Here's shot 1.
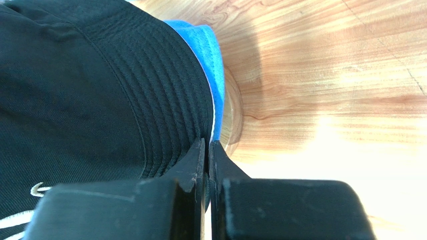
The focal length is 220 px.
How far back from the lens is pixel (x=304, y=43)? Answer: 18.4 cm
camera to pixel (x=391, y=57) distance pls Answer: 14.7 cm
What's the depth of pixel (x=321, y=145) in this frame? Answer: 18.6 cm
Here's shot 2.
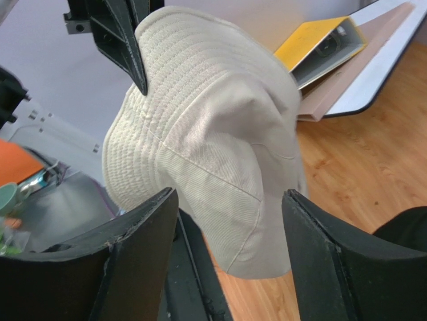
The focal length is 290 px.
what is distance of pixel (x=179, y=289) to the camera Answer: 52.9 cm
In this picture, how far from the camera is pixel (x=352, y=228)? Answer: 8.9 cm
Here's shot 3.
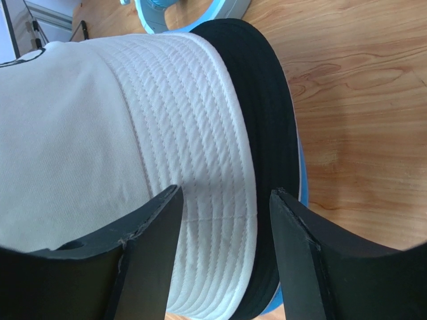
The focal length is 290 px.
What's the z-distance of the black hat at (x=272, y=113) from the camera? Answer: 15.9 cm
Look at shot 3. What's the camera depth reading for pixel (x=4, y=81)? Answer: 15.1 cm
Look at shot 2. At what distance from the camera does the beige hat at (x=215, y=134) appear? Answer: 19.6 cm
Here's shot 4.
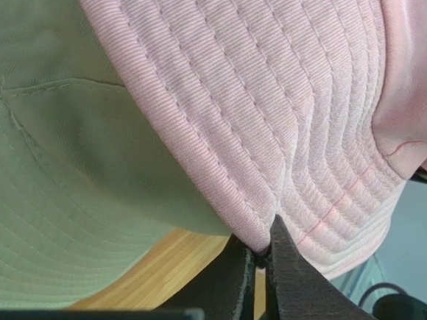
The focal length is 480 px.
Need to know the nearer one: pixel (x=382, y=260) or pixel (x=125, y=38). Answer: pixel (x=125, y=38)
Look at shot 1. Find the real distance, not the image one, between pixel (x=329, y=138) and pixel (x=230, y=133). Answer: 9.4 cm
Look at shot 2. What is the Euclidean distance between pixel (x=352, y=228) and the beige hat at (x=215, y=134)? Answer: 12.2 cm
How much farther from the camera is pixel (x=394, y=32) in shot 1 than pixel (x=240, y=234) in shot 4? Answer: 2.8 cm
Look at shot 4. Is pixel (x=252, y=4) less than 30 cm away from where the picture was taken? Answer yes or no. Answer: yes
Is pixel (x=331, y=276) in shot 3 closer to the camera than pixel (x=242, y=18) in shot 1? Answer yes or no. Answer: yes
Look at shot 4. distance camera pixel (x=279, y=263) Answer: 10.3 cm
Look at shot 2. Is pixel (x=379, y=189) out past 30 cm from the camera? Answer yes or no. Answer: yes
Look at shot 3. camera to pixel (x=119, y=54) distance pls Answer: 16.3 cm
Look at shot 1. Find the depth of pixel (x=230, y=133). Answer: 23.2 cm
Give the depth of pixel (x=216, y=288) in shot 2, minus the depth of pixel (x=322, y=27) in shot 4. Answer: 38.8 cm
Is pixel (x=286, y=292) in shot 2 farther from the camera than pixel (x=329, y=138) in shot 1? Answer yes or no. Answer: yes
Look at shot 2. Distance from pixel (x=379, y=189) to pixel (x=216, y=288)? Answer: 35.0 cm
